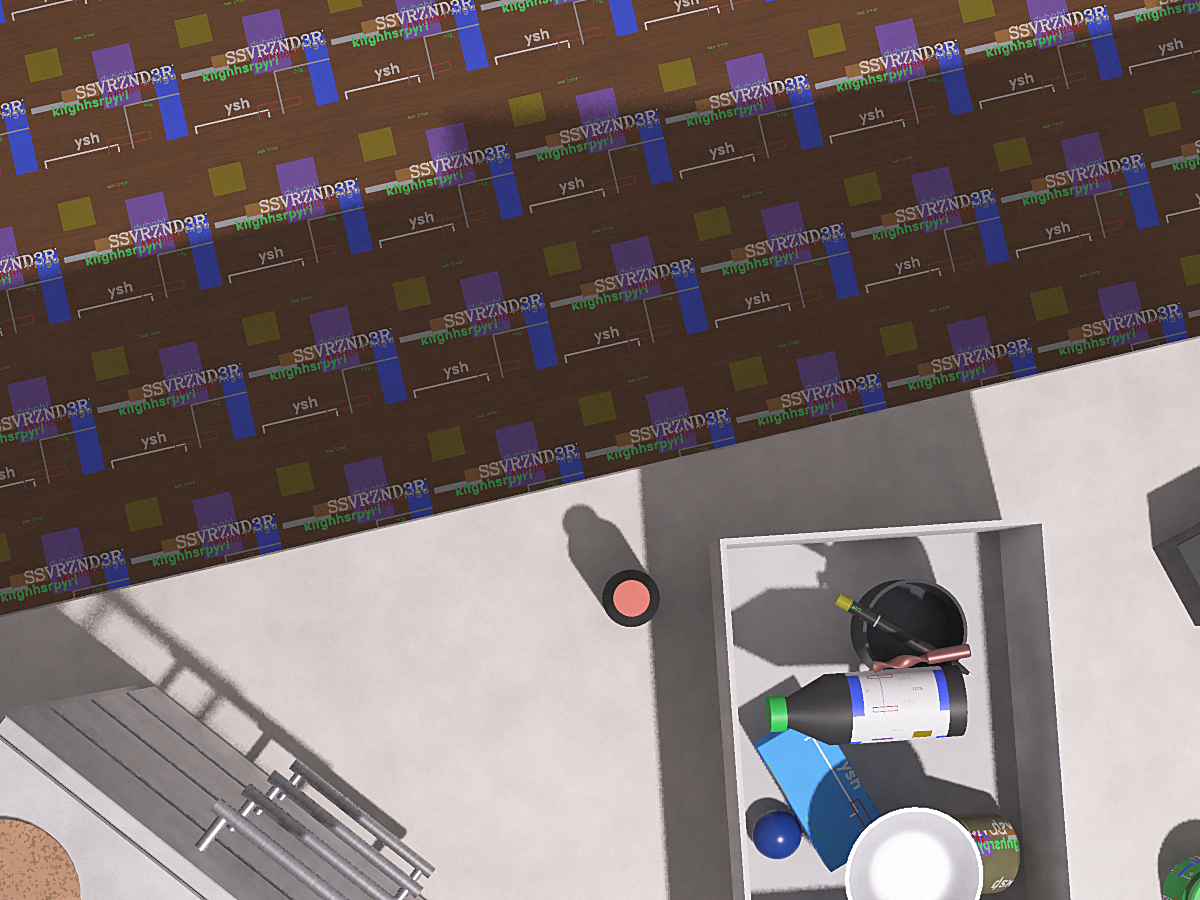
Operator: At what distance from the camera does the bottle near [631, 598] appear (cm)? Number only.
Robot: 208
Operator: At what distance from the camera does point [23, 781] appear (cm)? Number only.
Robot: 164
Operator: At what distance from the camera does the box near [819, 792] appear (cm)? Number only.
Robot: 213
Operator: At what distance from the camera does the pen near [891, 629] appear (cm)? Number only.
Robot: 209
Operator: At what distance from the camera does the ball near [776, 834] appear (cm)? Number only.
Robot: 216
